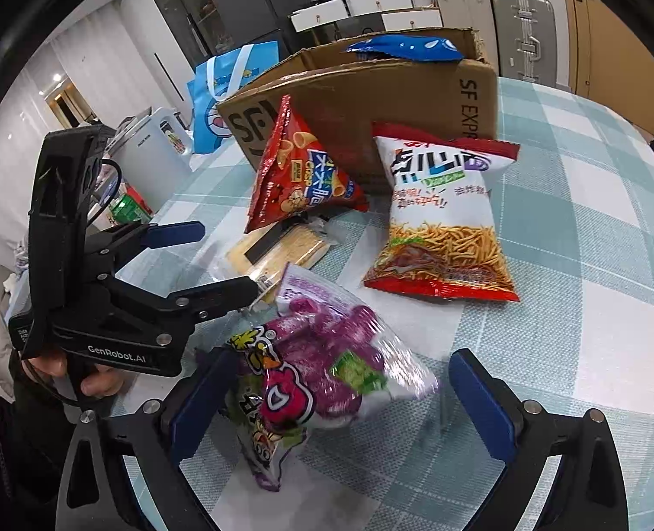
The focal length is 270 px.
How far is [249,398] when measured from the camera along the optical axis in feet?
0.323

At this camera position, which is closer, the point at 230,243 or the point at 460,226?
the point at 460,226

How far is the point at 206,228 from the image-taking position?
0.906 feet

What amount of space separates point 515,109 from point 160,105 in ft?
13.126

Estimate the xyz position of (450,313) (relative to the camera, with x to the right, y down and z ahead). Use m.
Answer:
(0.069, 0.027, 0.136)

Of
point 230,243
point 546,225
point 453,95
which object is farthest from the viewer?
point 230,243

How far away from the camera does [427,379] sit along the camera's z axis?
9.6 centimetres

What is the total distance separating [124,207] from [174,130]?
0.928 feet

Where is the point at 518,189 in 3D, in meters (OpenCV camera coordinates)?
(0.155, -0.064, 0.169)

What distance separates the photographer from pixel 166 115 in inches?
21.54

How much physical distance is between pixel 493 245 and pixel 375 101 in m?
0.107

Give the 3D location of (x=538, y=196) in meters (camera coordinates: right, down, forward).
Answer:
(0.169, -0.058, 0.158)

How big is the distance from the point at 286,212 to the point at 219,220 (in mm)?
146

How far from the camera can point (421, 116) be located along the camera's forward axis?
13.1cm

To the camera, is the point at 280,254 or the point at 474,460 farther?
the point at 280,254

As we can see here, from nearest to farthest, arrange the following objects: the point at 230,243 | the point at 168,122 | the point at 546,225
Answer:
the point at 546,225 < the point at 230,243 < the point at 168,122

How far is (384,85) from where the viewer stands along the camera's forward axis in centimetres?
12.5

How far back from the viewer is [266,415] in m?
0.092

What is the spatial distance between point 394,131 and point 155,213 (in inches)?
27.83

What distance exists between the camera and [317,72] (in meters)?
0.135

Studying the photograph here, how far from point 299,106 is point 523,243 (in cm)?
18.0

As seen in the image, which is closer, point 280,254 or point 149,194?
point 280,254

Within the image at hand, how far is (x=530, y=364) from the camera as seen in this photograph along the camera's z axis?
0.333ft
